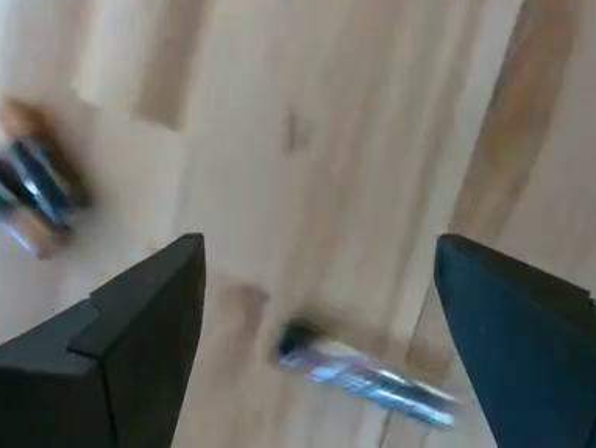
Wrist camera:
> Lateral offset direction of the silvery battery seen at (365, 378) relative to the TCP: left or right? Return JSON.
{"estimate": "right"}
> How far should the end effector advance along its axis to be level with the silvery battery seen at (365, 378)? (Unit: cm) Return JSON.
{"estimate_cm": 2.3}
